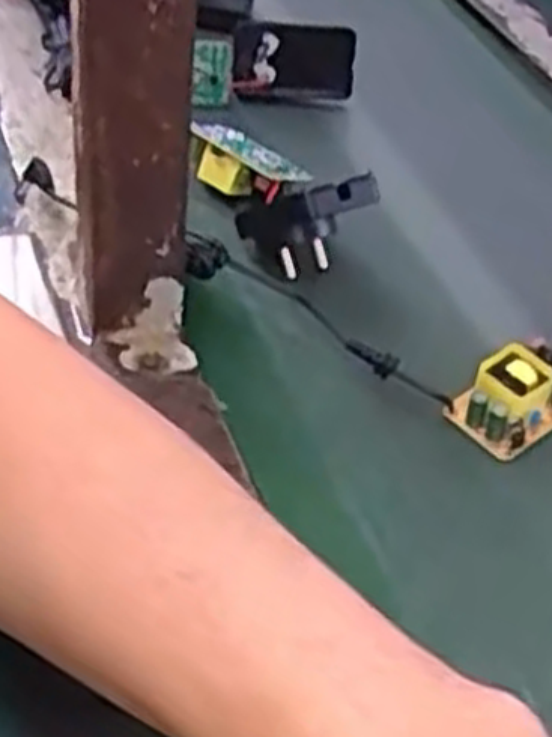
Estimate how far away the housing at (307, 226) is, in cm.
54.1
